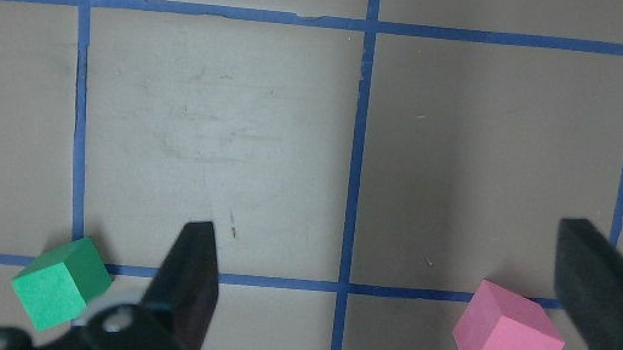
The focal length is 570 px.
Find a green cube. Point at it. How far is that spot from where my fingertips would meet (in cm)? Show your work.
Where the fingertips would meet: at (385, 233), depth ≈ 15.9 cm
Green cube: at (66, 276), depth ≈ 45.0 cm
Ahead = object depth − fingertip depth = 45.0 − 15.9 = 29.1 cm
Right of the fingertips ≈ -23.3 cm
Down from the fingertips ≈ 10.6 cm
Distance = √(ahead² + right² + down²) = √(29.1² + (-23.3)² + 10.6²) = 38.8 cm
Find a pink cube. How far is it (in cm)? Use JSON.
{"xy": [508, 340], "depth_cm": 46.2}
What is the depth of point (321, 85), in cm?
47.8
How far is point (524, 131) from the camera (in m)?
0.489
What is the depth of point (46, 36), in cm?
46.4
